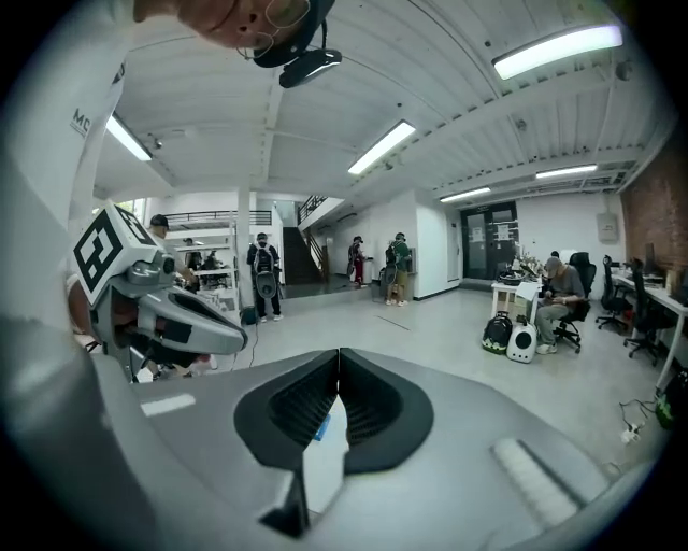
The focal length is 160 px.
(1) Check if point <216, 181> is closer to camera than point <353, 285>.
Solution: Yes.
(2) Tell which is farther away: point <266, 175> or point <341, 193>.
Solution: point <341, 193>
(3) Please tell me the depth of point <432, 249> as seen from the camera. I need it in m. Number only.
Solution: 3.71
